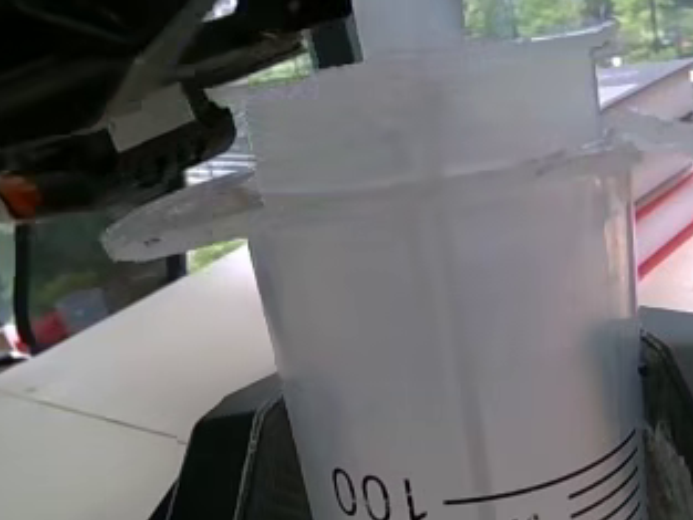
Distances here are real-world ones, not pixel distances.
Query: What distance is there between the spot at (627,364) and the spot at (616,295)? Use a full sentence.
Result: Between the spot at (627,364) and the spot at (616,295), the distance is 0.007 m.
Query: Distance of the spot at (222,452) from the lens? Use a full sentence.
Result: The camera is separated from the spot at (222,452) by 0.083 m.
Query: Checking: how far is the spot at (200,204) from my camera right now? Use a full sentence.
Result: The camera is separated from the spot at (200,204) by 0.084 m.
